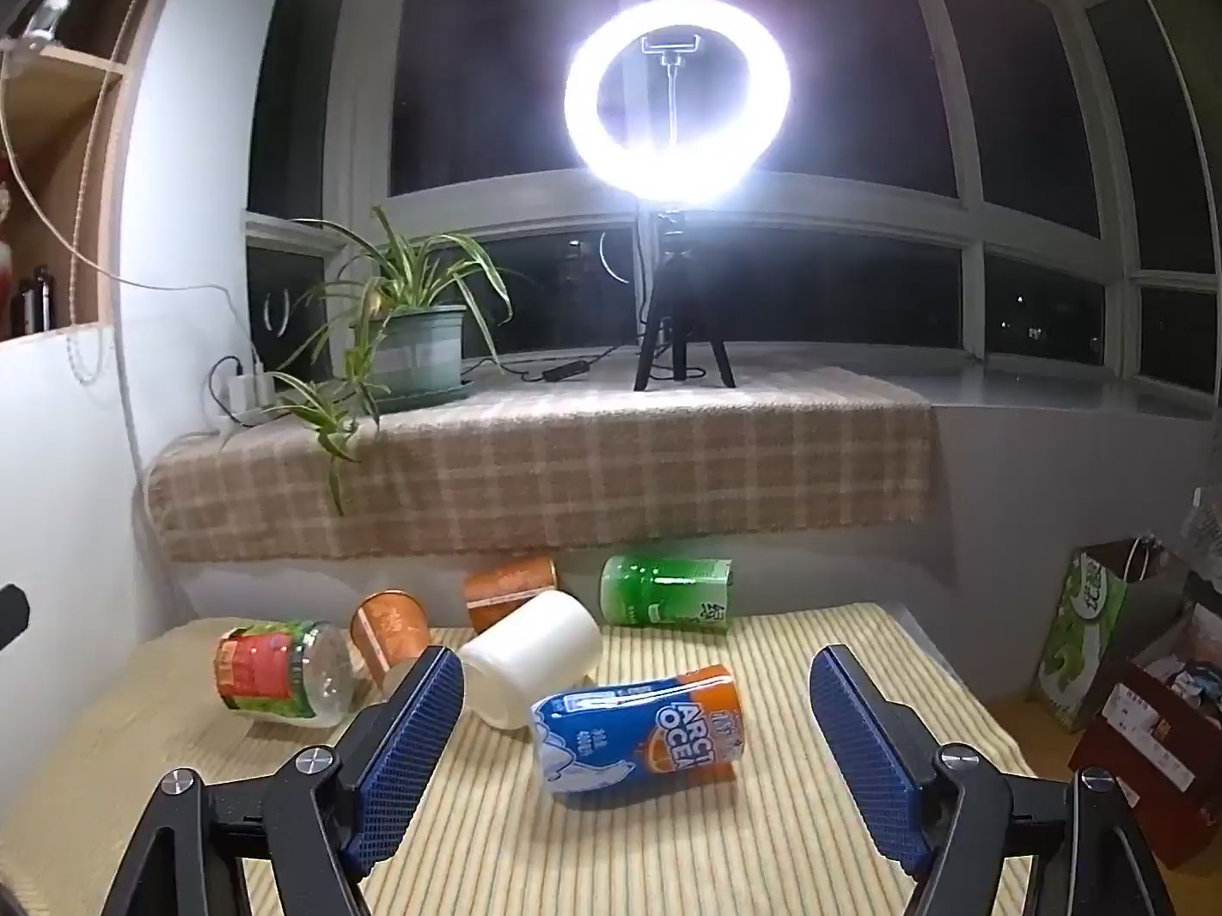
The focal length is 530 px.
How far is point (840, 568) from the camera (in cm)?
51.0
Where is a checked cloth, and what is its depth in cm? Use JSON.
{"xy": [545, 472], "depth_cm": 46.3}
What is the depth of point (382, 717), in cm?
8.4
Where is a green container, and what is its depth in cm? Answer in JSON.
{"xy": [669, 592], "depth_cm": 44.3}
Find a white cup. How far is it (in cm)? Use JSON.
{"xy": [532, 656], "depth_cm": 33.7}
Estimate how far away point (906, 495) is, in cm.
47.7
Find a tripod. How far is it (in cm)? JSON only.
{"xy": [678, 102], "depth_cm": 43.9}
